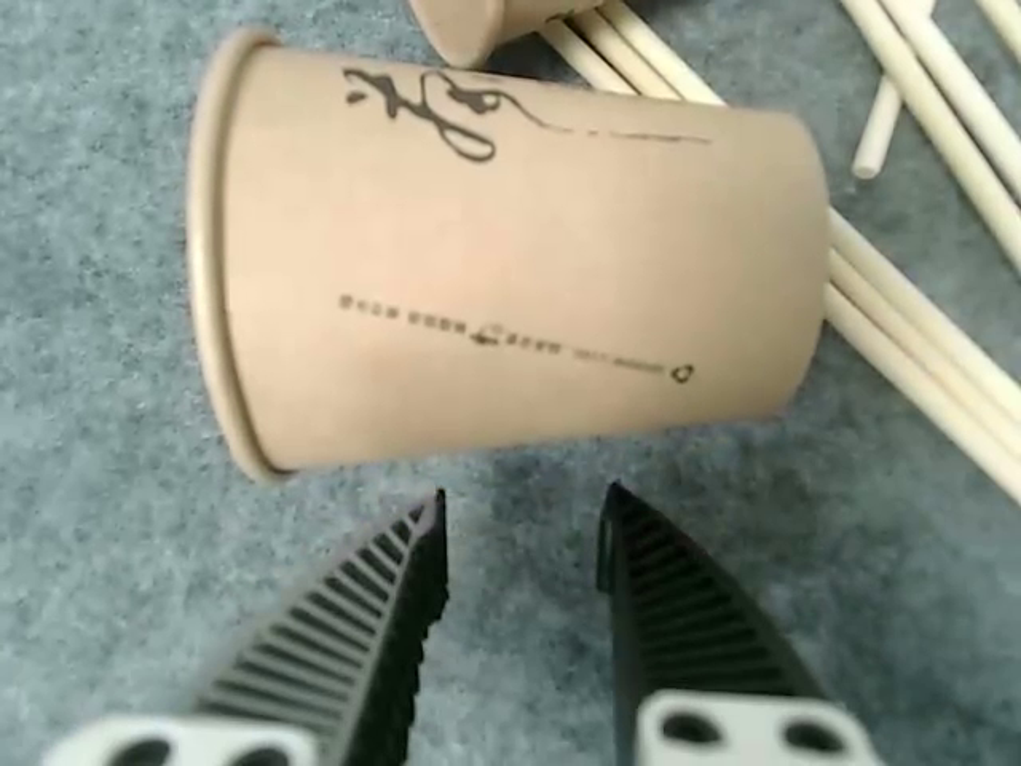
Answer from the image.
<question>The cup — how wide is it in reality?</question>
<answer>5.2cm</answer>
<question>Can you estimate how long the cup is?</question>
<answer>8.3cm</answer>
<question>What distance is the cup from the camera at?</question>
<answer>9.2cm</answer>
